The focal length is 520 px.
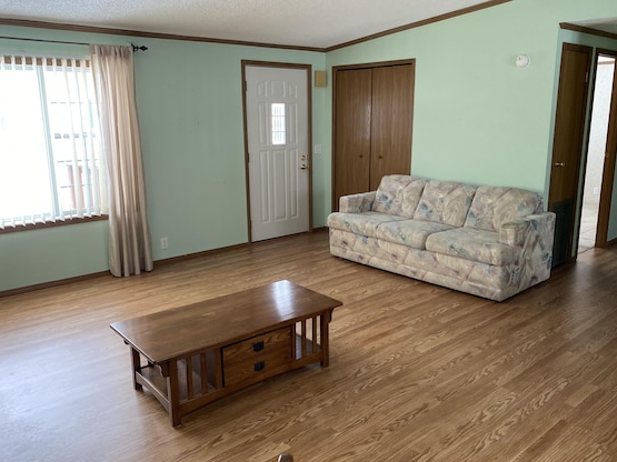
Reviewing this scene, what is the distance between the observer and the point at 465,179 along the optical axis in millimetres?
5246

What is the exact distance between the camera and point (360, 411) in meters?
2.70

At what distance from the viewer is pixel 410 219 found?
17.4ft

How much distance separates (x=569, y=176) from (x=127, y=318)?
4.22 meters

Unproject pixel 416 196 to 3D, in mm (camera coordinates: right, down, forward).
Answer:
(1120, -363, 5382)

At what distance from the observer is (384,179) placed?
18.9 feet

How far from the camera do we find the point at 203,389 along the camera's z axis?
2.72 metres

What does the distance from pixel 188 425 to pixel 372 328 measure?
5.18ft

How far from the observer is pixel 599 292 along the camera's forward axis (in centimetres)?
438

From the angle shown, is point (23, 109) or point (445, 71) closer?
point (23, 109)

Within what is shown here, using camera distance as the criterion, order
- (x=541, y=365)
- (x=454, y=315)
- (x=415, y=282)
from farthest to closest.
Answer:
(x=415, y=282) → (x=454, y=315) → (x=541, y=365)

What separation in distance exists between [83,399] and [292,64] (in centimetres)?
454

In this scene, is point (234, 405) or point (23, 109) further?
point (23, 109)

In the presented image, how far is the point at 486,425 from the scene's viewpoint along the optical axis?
2.56 m

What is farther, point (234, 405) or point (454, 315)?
point (454, 315)

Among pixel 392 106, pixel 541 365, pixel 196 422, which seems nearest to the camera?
pixel 196 422

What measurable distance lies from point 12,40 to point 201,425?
3.52 m

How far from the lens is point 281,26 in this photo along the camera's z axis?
519 centimetres

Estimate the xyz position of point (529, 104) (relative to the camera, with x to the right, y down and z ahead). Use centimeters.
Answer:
(198, -113, 464)

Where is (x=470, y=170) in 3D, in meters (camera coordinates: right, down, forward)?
(1.62, -0.61, 5.19)

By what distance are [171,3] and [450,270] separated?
3.14 m

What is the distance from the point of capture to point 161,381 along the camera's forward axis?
2.82m

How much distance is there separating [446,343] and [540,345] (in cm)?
62
